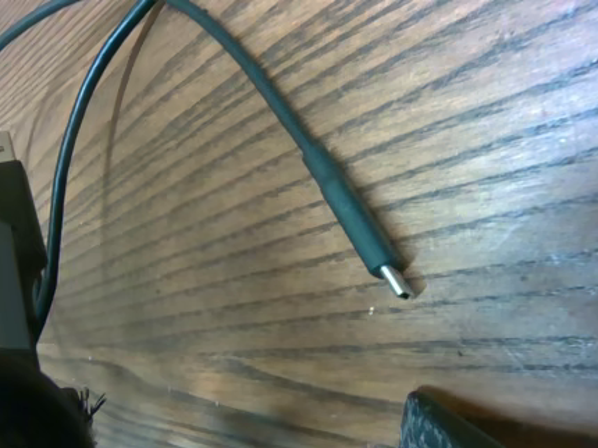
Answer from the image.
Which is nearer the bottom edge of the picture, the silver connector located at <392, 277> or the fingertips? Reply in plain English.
The fingertips are nearer the bottom of the picture than the silver connector located at <392, 277>.

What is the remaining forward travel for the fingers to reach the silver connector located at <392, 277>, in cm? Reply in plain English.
In the pointing direction, the distance still to close between the jaws and the silver connector located at <392, 277> is 1.6cm.

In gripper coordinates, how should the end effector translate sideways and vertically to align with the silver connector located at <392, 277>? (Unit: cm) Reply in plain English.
To center the silver connector located at <392, 277> on the tool axis, the gripper moves 3.1cm to the right and 2.4cm up.

